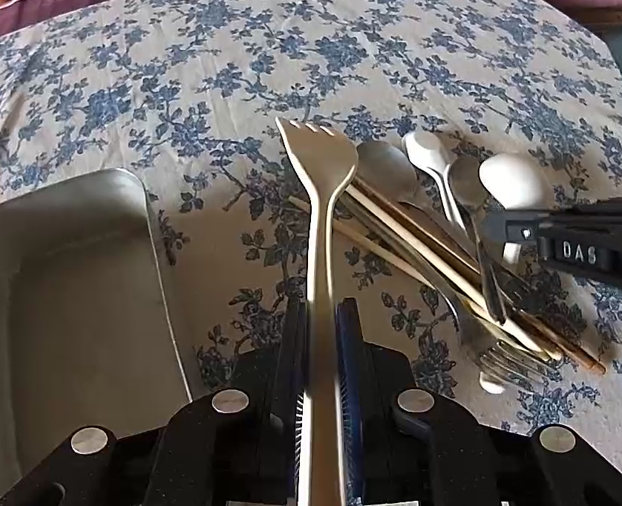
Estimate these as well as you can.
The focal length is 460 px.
What distance is point <395, 427> from the camera at in millimetres? Answer: 81 millimeters.
does point <395, 56> sit closer to the lens than point <611, 440> does
Yes or no? Answer: No.
For the log: distance between point <611, 440> and point <395, 427> in millimetres? Answer: 198 millimeters.
Depth reading at point <94, 385> in millimetres? Answer: 221 millimeters.
What depth would a depth sensor at the camera report for point <31, 231> in millimetres? Answer: 245 millimeters.
Tell me how far into the scene point <150, 7> sits, measured from the camera. Answer in millimetres. Answer: 497 millimeters.
how far away is point <30, 379> from the camera in this shot
Answer in millimetres. Answer: 221 millimeters.
Not the pixel distance, the real one: how far is point <395, 56> from point <94, 385> in millimetres? Answer: 377 millimeters.
